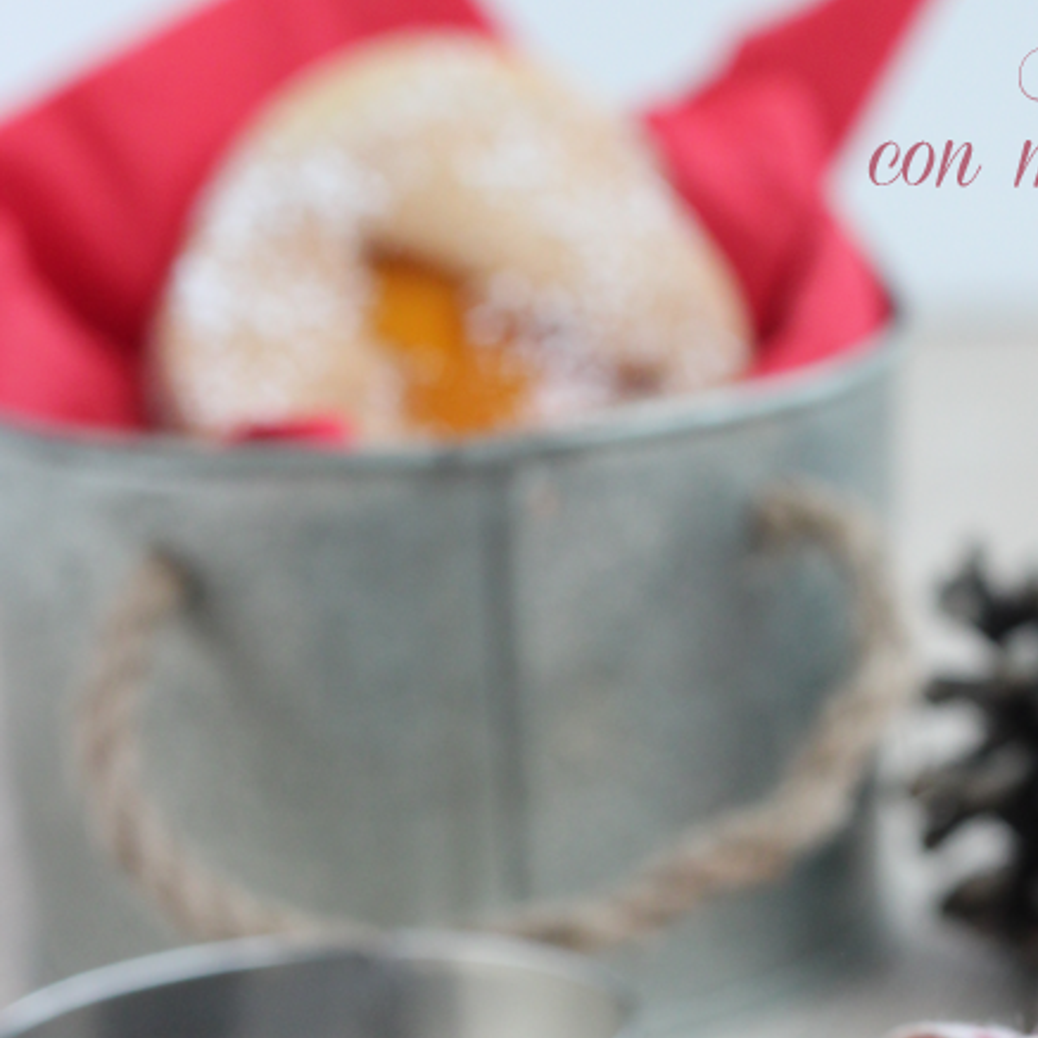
The distance of the rope handle at <552, 922> from pixel <250, 298> is about 9.7 cm.
The distance of pixel <260, 238> from pixel <191, 642> is about 5.8 cm.
Pixel <131, 483> is at a depth of 47.6 cm.
